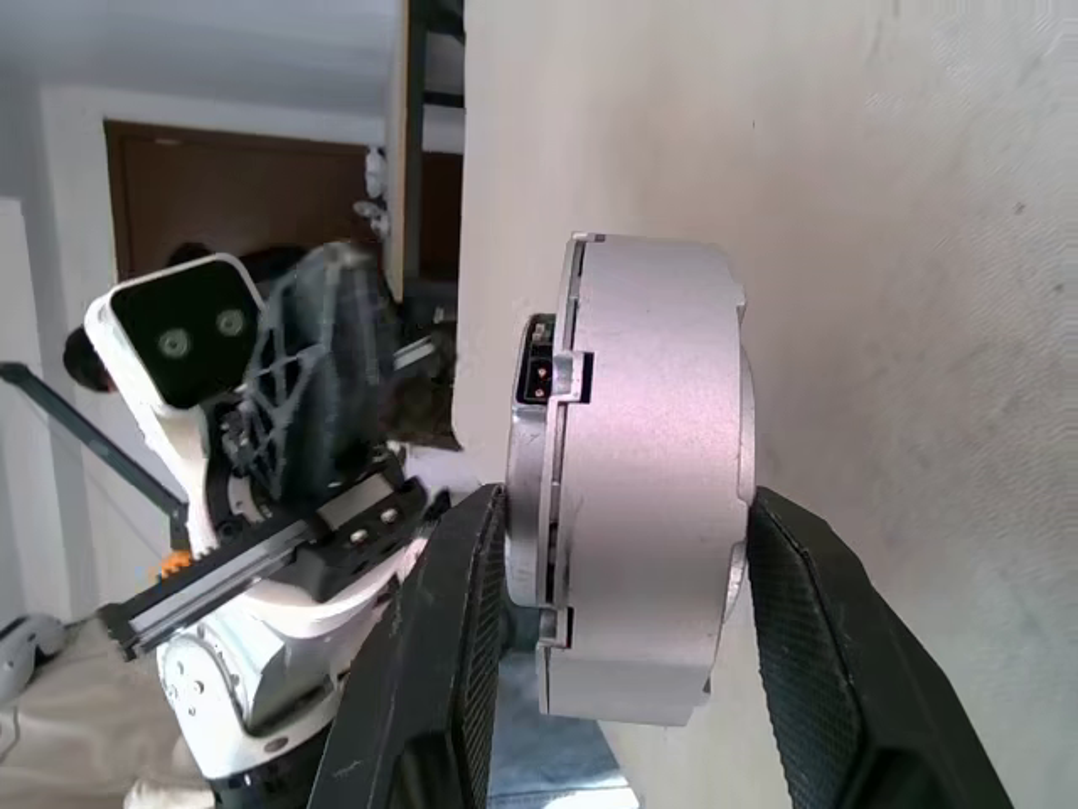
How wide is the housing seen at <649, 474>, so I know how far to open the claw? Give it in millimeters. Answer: ~32mm.
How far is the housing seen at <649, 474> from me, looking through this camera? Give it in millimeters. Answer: ~85mm.
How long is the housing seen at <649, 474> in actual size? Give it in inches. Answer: ~3.0in.
